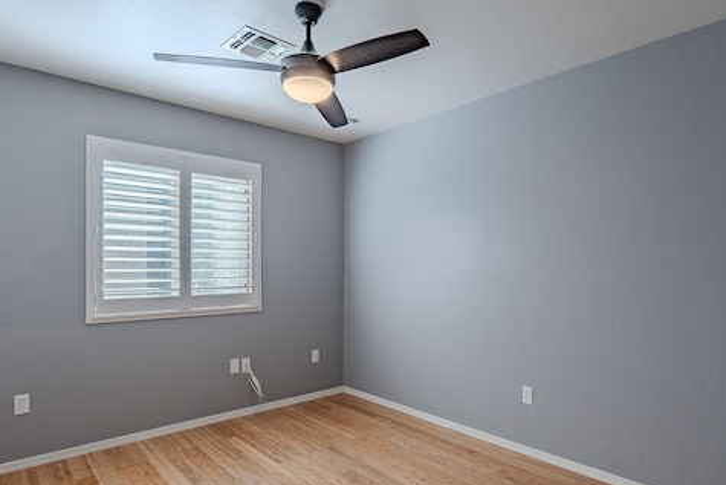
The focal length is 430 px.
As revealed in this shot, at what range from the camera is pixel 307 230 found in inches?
176

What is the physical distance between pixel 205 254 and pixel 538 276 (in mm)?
2712

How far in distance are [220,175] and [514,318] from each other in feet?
8.99

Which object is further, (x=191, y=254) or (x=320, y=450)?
(x=191, y=254)

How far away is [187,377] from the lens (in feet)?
11.9

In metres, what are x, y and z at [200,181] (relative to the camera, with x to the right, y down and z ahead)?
(-1.37, -0.51, 3.77)

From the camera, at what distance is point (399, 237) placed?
4119 mm

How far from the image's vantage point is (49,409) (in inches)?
118

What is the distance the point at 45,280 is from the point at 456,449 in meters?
3.14

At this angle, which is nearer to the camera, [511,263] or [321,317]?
[511,263]

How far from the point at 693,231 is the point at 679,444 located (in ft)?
3.94

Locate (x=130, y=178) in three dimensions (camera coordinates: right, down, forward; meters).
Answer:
(-1.76, -0.48, 3.40)

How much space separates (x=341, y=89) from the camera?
10.8ft

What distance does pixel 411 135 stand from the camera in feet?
13.3

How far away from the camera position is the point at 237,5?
90.3 inches

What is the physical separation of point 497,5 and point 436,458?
283cm

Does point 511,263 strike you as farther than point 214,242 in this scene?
No

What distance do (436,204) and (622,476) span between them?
2.38 metres

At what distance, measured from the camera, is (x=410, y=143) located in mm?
4053

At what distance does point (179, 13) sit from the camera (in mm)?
2371

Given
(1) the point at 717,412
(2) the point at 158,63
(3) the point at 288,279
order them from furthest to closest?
(3) the point at 288,279, (2) the point at 158,63, (1) the point at 717,412

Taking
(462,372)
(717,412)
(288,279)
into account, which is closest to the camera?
(717,412)

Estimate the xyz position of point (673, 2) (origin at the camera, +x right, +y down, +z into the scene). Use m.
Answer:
(1.55, -1.19, 2.16)
